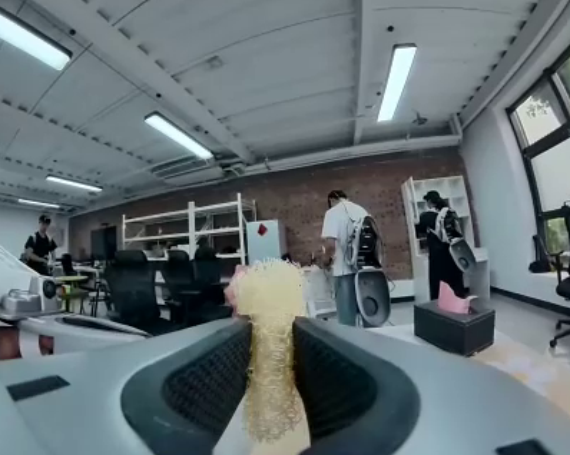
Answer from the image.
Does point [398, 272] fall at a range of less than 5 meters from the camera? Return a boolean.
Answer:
true
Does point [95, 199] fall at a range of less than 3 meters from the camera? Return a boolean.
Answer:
false
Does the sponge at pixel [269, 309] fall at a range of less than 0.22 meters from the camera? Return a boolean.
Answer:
true
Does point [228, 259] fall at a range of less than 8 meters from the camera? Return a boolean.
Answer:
true
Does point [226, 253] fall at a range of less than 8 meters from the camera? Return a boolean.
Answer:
true
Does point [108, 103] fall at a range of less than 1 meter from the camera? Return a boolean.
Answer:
false
